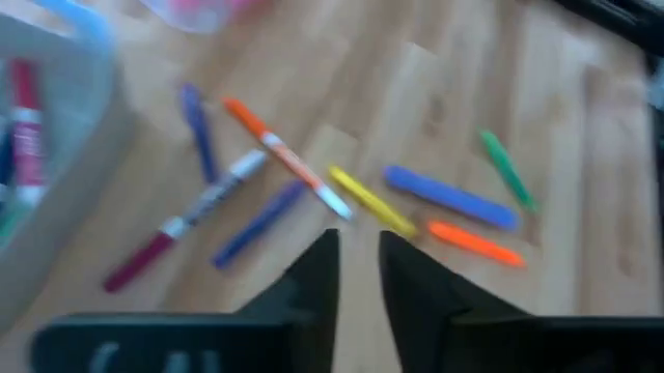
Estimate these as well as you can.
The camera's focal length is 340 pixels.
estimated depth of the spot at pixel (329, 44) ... 0.328 m
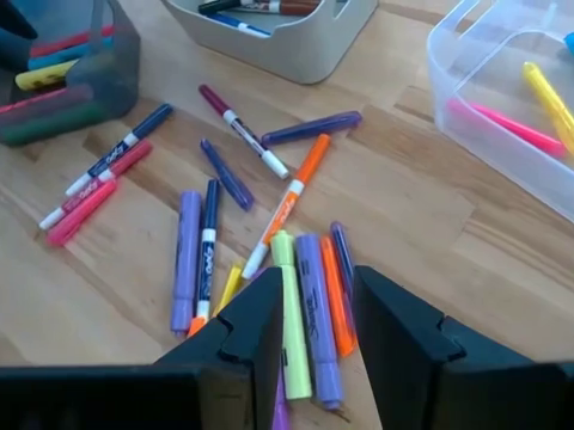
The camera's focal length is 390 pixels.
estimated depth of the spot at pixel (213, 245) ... 0.322 m
